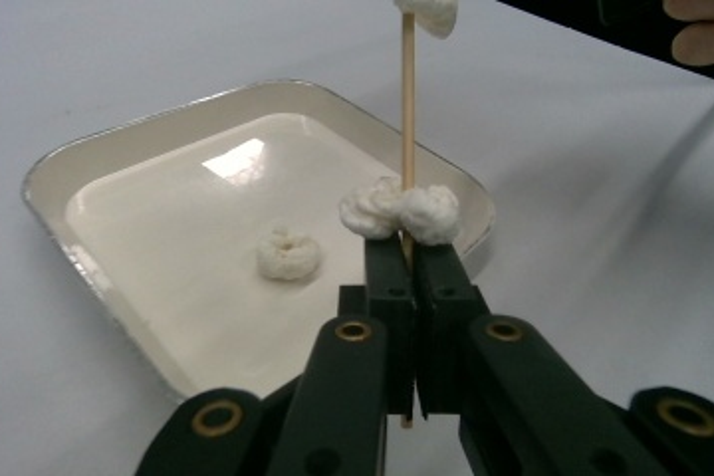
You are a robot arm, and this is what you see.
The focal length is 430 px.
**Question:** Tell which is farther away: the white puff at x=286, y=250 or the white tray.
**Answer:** white tray

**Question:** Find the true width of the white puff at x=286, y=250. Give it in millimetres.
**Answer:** 24

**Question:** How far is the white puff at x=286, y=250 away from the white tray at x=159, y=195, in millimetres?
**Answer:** 71

